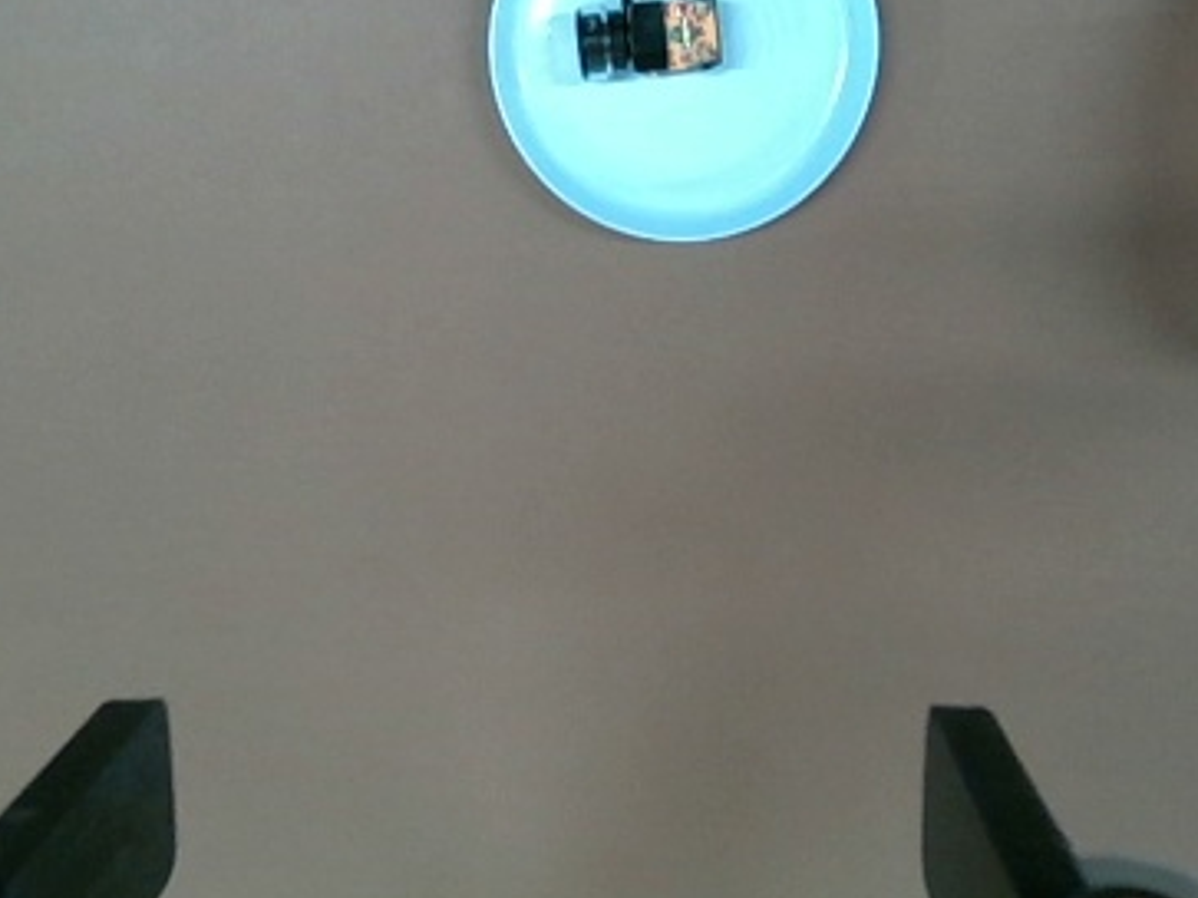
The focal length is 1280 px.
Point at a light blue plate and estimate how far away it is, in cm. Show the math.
Pixel: (701, 156)
Edges: (490, 42), (876, 42)
Span in the image = 876 - 490 = 386 px
True span ≈ 18.5 cm
Distance from the camera = focal length × true span / span in the image = 1280 × 18.5 / 386 = 61.3 cm
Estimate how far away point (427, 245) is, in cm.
64.6
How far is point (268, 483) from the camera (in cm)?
66.8
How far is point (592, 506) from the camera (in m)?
0.669
